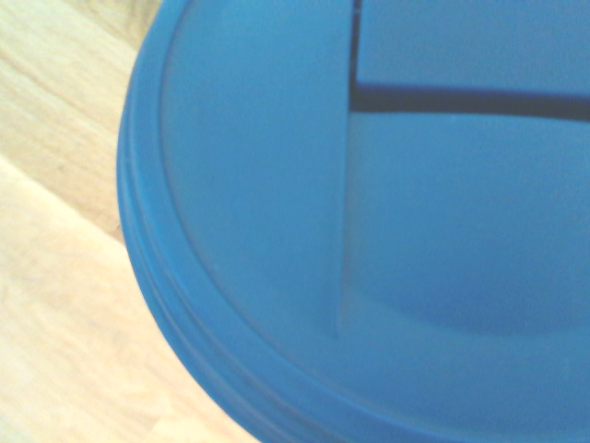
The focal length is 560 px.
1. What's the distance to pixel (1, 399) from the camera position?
26.5cm
